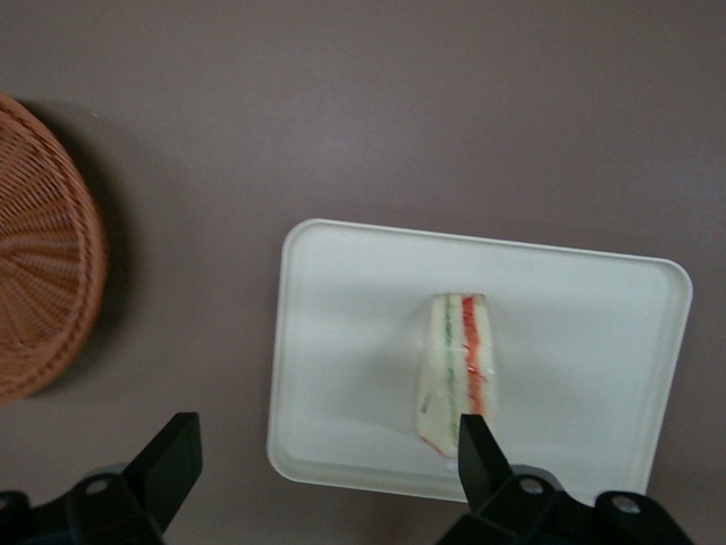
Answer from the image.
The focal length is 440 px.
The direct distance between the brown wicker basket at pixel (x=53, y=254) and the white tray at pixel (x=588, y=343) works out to 0.51 m.
